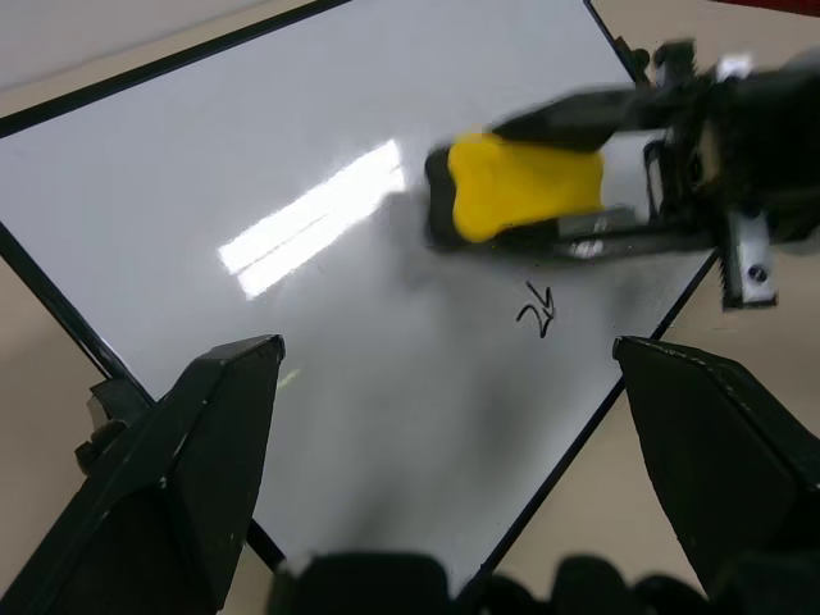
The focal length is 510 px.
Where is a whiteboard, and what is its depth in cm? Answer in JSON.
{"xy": [235, 197], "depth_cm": 15.8}
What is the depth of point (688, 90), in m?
0.163
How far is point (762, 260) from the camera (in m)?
0.151
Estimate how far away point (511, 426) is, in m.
0.188
